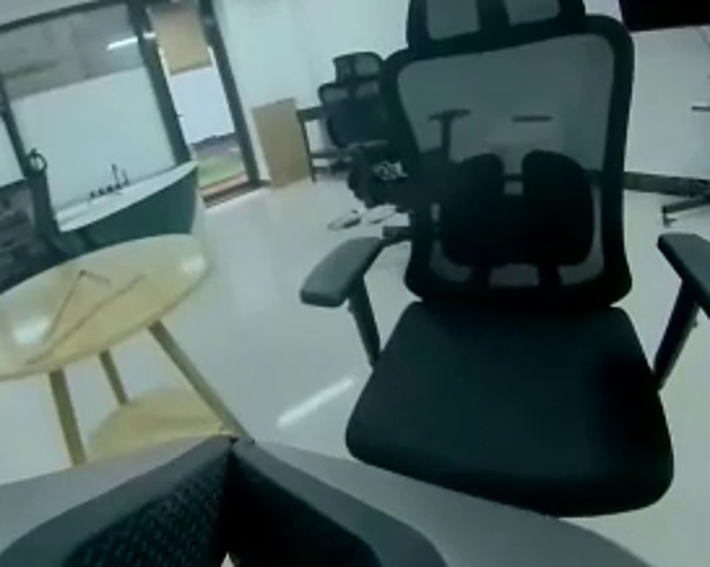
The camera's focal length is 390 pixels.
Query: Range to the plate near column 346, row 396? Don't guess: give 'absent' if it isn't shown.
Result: absent
